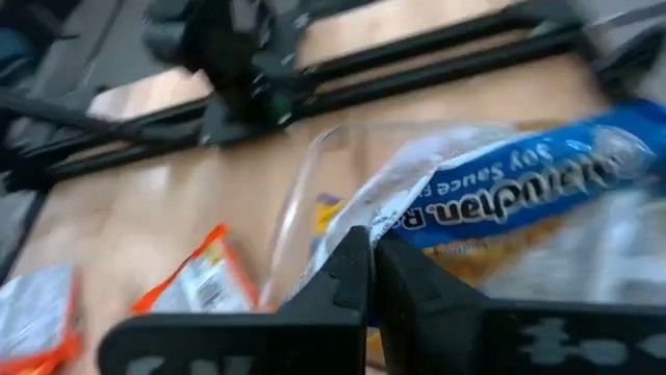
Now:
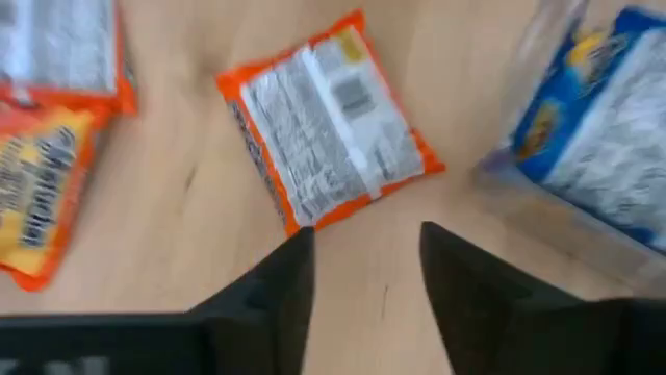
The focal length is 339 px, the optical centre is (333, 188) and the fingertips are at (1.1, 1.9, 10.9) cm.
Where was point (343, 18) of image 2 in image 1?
[209, 235]
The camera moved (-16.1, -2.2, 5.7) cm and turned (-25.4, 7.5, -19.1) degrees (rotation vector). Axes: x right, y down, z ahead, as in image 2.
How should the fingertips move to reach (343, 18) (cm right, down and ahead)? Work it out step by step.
In image 1: (209, 235)
Lens distortion: small
Without the rotation = (209, 235) rotated by (25.4, -7.5, 19.1) degrees = (162, 23)
Disparity in x = 162 - 343 = -181 px
Pixels from centre = 162 - 333 = -171 px
Depth = (focal length · move right - pixels from centre · move ahead) / disparity = (339 · (-16.1) - (-171) · 5.7) / (-181) = (-5457.9 - (-974.7)) / (-181) = -4483.2 / (-181) = 24.8 cm
Right of the camera ≈ 0.8 cm
Down from the camera ≈ -12.6 cm
Offset = (right, down, depth) - fingertips = (0.8, -12.6, 24.8) - (1.1, 1.9, 10.9) = (-0.3, -14.5, 13.9) cm
Would closing now pinch that exact spot? no
